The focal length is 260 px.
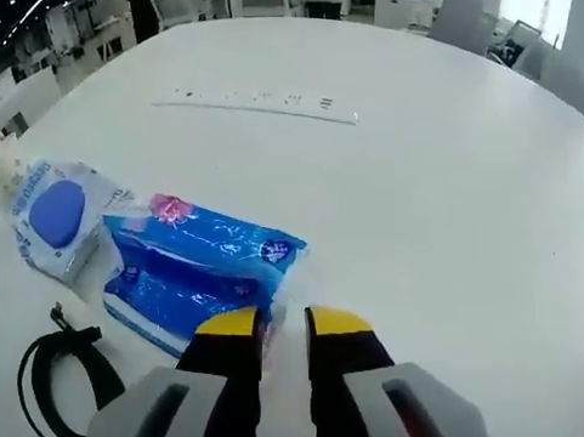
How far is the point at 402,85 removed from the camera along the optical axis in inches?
15.66

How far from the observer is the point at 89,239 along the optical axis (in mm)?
204

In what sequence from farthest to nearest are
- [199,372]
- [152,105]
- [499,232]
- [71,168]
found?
[152,105]
[71,168]
[499,232]
[199,372]

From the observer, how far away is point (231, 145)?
0.988 feet

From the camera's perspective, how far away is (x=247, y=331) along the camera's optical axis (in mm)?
90

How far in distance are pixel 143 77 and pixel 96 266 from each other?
50.7 cm

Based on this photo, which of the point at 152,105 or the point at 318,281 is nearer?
the point at 318,281

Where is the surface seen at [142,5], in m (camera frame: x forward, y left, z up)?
(1.924, 1.826, 2.596)

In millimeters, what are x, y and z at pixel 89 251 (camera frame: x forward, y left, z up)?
(205, 209, -39)

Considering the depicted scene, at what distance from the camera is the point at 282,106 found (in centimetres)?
35.0

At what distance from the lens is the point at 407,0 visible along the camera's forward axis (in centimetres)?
168.6

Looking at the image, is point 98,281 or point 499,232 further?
point 499,232

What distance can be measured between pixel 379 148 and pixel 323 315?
9.62 inches

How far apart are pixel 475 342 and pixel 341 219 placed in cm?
17.2

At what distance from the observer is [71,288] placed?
188 millimetres

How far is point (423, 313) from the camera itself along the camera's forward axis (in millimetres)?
180

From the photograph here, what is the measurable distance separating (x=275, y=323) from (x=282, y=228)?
85 mm

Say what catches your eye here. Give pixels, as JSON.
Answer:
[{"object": "black coiled cable", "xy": [60, 380]}, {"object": "blue plastic tissue pack", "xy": [199, 271]}]
